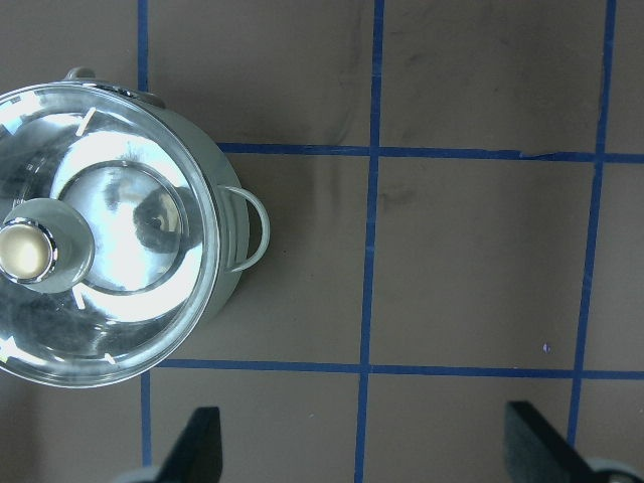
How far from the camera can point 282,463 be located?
52.9cm

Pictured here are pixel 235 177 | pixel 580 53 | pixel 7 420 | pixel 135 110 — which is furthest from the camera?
pixel 7 420

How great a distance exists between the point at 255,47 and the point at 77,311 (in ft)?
1.00

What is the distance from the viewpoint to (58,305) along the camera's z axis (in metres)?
0.40

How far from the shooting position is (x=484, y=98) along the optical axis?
480mm

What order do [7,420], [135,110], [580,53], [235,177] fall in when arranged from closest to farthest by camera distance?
[135,110]
[235,177]
[580,53]
[7,420]

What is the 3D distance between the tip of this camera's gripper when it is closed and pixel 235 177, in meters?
0.32

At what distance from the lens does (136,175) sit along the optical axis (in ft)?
1.41

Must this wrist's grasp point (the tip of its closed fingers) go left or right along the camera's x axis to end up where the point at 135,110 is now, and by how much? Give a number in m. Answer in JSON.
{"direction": "left", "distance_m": 0.158}

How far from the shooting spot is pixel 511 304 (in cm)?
50.6

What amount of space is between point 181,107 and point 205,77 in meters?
0.04

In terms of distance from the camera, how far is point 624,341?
1.674 feet

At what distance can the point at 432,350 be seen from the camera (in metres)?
0.51

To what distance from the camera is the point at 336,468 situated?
1.738ft

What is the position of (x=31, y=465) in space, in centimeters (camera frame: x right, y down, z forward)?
(-34.2, 26.2, 53.2)

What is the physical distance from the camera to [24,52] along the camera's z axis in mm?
477

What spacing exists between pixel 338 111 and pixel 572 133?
0.802ft

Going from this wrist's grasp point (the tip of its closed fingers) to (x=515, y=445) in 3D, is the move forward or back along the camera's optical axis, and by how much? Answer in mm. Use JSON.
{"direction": "back", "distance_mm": 23}

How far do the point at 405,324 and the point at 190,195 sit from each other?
0.891ft

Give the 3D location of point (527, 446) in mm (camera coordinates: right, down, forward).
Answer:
(55, 57, 128)

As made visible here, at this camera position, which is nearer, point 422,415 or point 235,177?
point 235,177

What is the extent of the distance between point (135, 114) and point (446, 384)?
41.3 cm

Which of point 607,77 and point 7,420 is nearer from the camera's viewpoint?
point 607,77

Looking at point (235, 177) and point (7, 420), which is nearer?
point (235, 177)

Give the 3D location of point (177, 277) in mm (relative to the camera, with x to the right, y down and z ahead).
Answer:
(-146, 38, 451)

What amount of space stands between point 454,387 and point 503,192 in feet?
0.72

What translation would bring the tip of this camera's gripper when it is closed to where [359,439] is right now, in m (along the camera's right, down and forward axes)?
(0.025, 0.167, 0.366)
